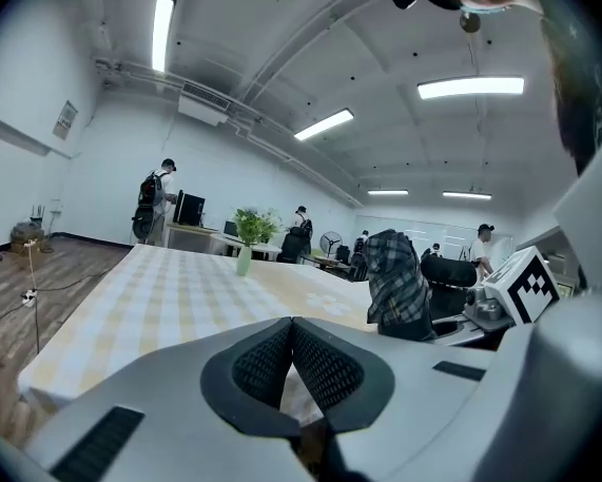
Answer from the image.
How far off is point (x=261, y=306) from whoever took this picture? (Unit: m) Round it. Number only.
0.4
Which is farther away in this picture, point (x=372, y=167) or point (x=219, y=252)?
point (x=372, y=167)
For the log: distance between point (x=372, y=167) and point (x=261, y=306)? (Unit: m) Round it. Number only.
4.7
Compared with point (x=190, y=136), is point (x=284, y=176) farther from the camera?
Yes
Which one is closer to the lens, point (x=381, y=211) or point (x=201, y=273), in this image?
point (x=201, y=273)
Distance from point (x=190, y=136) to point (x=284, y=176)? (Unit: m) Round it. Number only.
2.1
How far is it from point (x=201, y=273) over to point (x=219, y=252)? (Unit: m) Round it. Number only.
2.4
